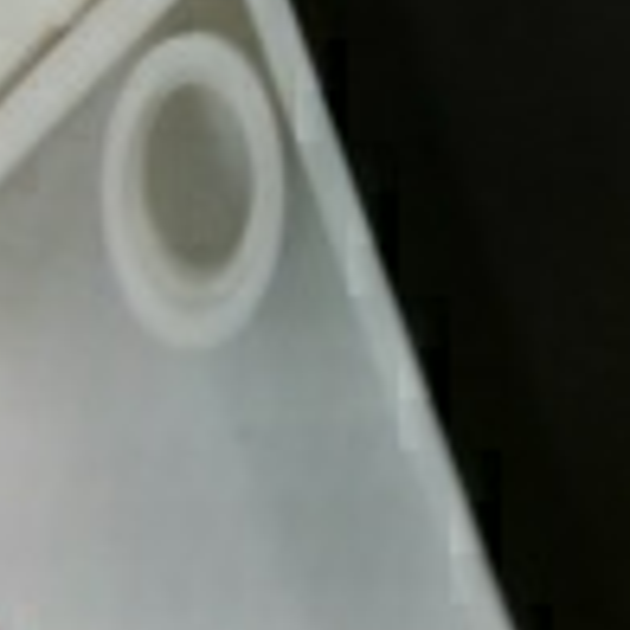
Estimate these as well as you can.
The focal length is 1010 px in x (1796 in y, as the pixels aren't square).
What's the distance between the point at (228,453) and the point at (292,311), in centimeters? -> About 2.2 cm
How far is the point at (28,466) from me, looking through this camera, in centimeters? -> About 21.7 cm
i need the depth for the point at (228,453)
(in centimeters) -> About 22.0 cm
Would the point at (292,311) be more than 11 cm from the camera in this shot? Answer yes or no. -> Yes
